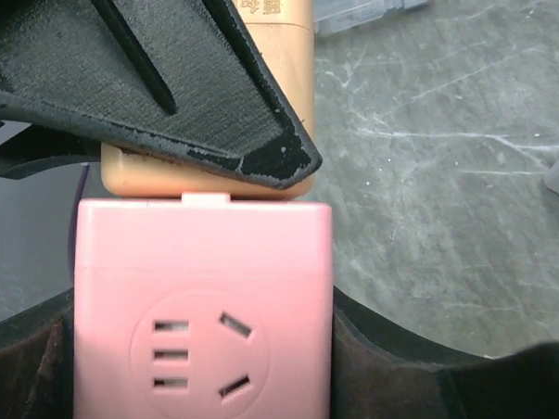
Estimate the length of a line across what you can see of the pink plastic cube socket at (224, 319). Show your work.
Physical size: about 5.6 cm
Opposite edges: (75, 319), (331, 319)
Size in pixels = 331 - 75 = 256 px
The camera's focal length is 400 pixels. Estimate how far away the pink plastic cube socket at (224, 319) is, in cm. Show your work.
Distance from the camera = focal length * physical size / size in pixels = 400 * 5.6 / 256 = 8.8 cm
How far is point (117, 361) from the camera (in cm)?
8.6
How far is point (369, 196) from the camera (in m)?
0.339
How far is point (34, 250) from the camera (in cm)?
46.2
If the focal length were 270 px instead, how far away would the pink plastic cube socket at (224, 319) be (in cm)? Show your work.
Distance from the camera = focal length * physical size / size in pixels = 270 * 5.6 / 256 = 5.9 cm
